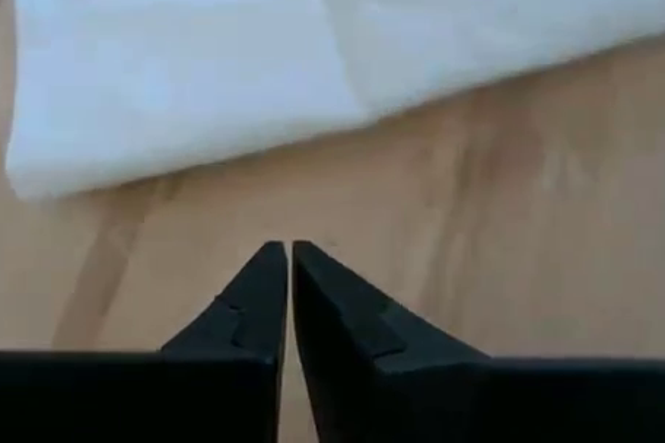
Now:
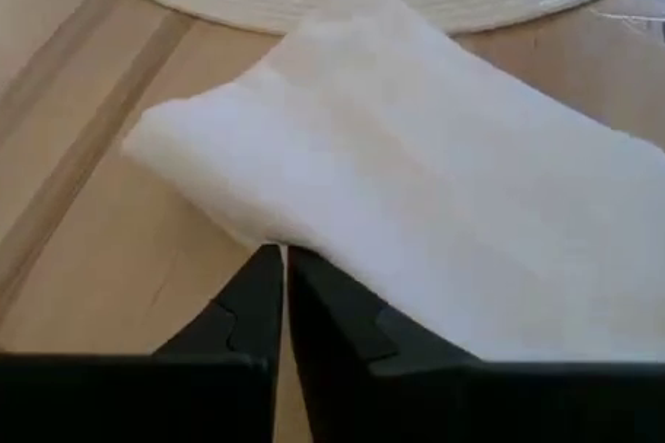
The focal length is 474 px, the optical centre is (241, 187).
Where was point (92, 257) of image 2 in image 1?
[0, 58]
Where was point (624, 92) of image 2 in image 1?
out of view
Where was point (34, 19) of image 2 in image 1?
out of view
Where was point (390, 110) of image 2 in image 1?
out of view
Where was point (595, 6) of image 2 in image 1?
out of view
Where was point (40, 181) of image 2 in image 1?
out of view
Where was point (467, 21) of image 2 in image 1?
out of view
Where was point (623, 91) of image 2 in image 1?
out of view
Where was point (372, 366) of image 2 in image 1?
on the gripper
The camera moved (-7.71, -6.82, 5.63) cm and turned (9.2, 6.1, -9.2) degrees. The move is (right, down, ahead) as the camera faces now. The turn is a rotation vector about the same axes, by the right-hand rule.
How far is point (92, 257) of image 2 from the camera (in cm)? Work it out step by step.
Same point in image 1: (0, 58)
Lens distortion: small
Corrected for the turn = (0, 58) rotated by (-9.2, -6.1, 9.2) degrees = (-38, 90)
Parallax in y = 90 - 257 = -167 px
Pixels from centre = 90 - 187 = -97 px
Depth = (focal length · move down - pixels from centre · move ahead) / parallax = (474 · (-6.82) - (-97) · 5.63) / (-167) = (-3232.68 - (-546.11)) / (-167) = -2686.57 / (-167) = 16.1 cm
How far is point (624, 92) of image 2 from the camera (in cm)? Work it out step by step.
Same point in image 1: out of view, so can't triangulate
Estimated depth ≈ 17.1 cm
